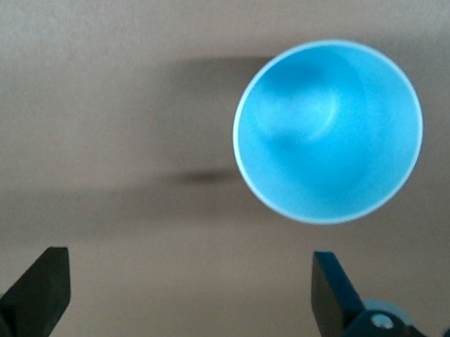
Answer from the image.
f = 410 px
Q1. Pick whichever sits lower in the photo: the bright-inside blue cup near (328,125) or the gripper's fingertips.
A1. The gripper's fingertips.

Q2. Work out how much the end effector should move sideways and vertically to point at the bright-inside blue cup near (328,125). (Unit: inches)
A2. 3.0 inches to the right, 1.9 inches up.

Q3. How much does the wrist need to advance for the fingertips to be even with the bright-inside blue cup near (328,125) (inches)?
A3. 3.5 inches.

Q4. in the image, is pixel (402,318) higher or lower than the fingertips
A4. Lower.

